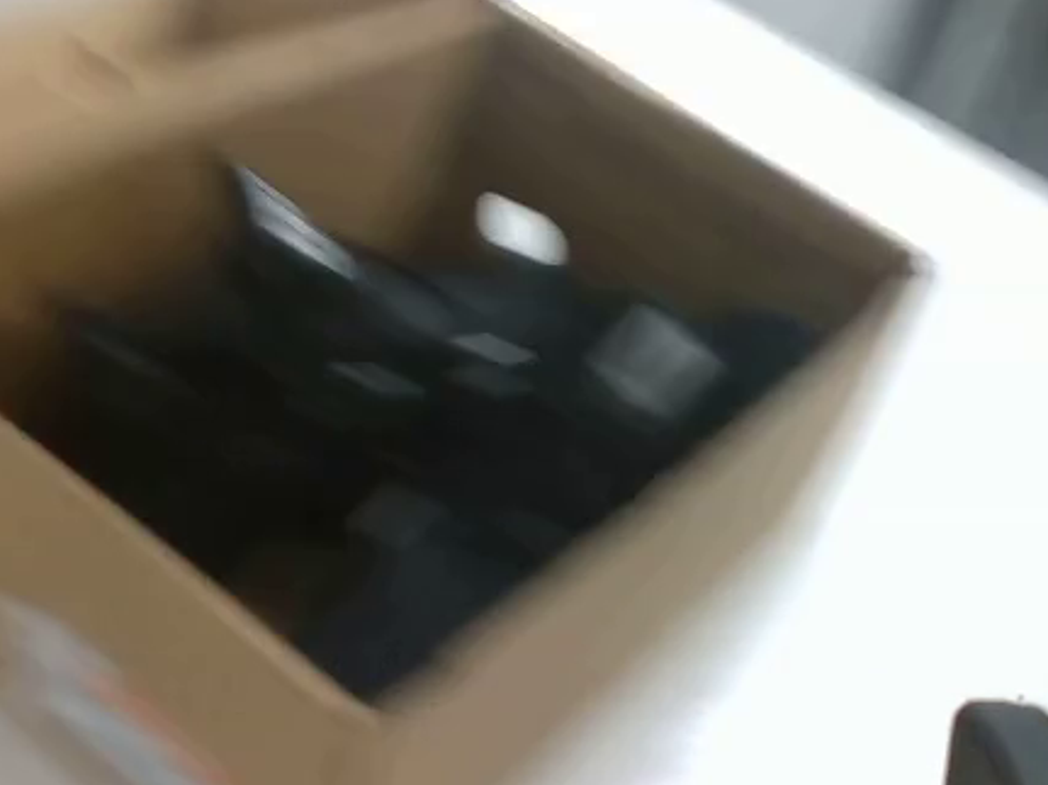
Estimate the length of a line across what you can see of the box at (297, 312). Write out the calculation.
Physical size ≈ 25.0 cm
Opposite edges: (107, 112), (632, 664)
Size in the image = √((632 − 107)² + (664 − 112)²) = 762 px
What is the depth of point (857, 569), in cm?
60.7
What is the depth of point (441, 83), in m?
0.601
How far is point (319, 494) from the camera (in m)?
0.514
